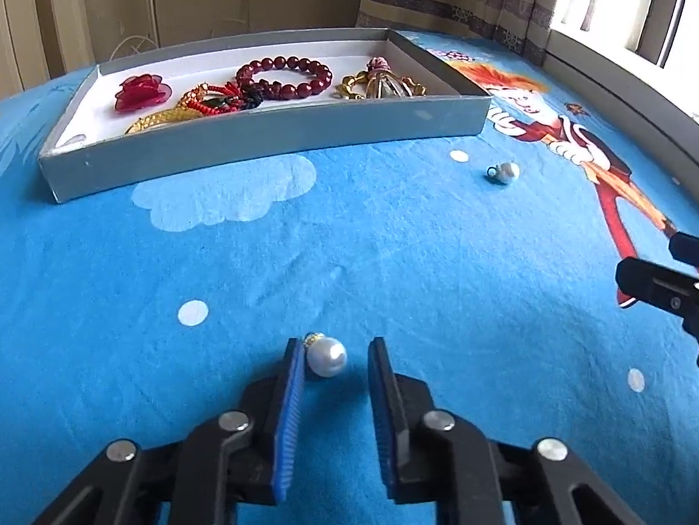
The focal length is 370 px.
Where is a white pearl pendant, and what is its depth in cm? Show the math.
Pixel: (327, 356)
Edge pixels: (323, 334), (330, 378)
Apparent size = sqrt((330 - 323)^2 + (378 - 334)^2) = 45 px
Real size ≈ 1.5 cm
Depth = focal length * real size / apparent size = 370 * 1.5 / 45 = 12.3 cm
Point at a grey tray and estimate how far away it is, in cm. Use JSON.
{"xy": [278, 136], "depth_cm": 20.0}
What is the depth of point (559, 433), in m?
0.114
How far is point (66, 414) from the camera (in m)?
0.104
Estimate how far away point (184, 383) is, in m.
0.120
